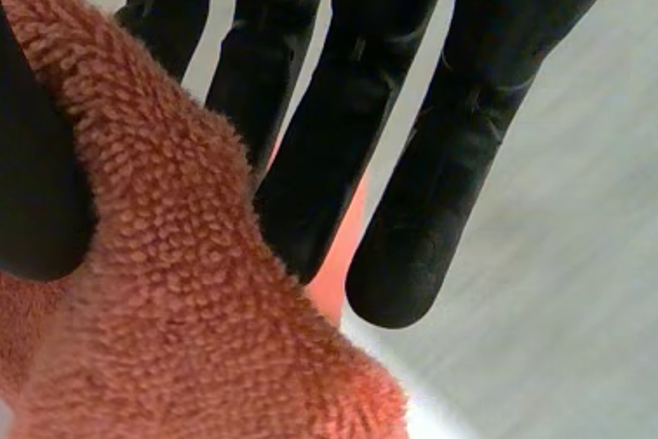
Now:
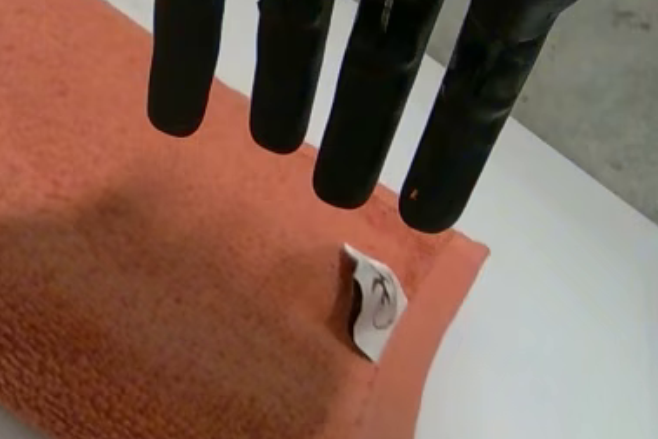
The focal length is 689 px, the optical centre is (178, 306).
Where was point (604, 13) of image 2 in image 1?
[465, 265]
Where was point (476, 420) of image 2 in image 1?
out of view
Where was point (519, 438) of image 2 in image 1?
out of view
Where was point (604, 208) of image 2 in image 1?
out of view
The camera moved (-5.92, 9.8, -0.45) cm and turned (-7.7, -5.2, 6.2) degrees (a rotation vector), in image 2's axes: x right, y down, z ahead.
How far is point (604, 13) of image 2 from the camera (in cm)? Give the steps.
In image 1: (465, 265)
Lens distortion: too large to triangulate
Estimated depth ~ 54.4 cm
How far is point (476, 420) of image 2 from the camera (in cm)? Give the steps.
In image 1: out of view, so can't triangulate
Estimated depth ~ 24.7 cm
